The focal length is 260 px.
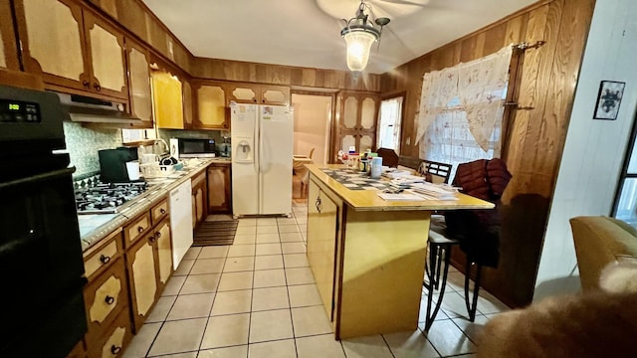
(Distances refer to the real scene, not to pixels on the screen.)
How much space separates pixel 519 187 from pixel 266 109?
3.04m

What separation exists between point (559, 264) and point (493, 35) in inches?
79.0

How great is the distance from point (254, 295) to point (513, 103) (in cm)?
264

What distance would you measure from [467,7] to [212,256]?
3.27 metres

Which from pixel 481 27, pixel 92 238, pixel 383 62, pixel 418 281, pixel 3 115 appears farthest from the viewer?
pixel 383 62

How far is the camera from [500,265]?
2.21 meters

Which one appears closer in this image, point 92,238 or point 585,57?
point 92,238

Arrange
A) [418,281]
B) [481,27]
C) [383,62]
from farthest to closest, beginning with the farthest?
[383,62] → [481,27] → [418,281]

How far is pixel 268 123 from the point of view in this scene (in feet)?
12.4

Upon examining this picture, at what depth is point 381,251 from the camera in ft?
5.36

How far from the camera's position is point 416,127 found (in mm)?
3453

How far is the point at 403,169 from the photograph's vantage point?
9.04ft

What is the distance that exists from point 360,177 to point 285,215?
219 cm

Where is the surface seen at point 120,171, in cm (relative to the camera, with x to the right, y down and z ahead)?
(-155, -6, 206)

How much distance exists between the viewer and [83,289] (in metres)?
1.08

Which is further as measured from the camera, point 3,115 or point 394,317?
point 394,317

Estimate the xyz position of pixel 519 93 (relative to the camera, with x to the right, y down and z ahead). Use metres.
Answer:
(1.63, -0.69, 2.14)

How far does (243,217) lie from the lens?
158 inches

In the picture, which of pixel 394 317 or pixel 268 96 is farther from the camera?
pixel 268 96

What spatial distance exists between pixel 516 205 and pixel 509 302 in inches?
31.5

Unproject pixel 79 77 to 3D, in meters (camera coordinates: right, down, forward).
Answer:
(-1.39, -0.59, 1.53)

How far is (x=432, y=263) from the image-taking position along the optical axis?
1788mm

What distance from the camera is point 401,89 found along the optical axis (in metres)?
3.86
